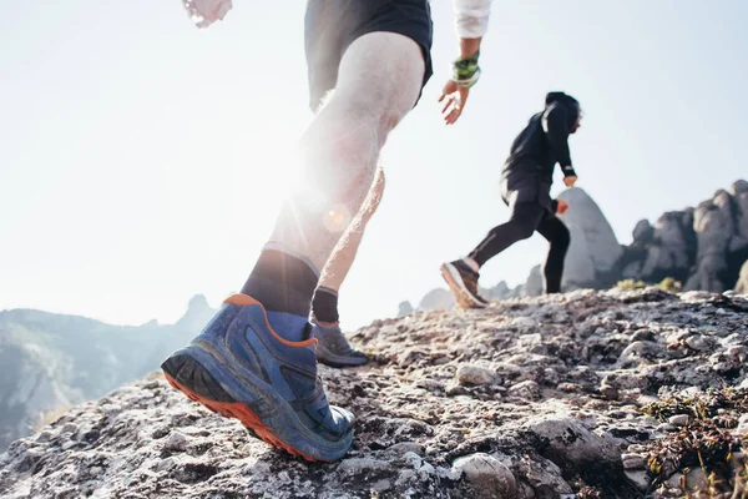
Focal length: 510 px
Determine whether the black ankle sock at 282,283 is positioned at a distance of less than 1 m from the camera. Yes.
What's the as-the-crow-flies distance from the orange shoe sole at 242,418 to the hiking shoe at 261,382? 0.054 m.
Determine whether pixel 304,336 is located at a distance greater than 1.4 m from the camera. No.
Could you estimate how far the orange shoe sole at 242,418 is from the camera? 0.685 m.
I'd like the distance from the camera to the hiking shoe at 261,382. 0.685 m.
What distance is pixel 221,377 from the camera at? 0.649 m.
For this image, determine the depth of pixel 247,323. 0.706 m.
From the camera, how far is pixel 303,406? 0.733 m.
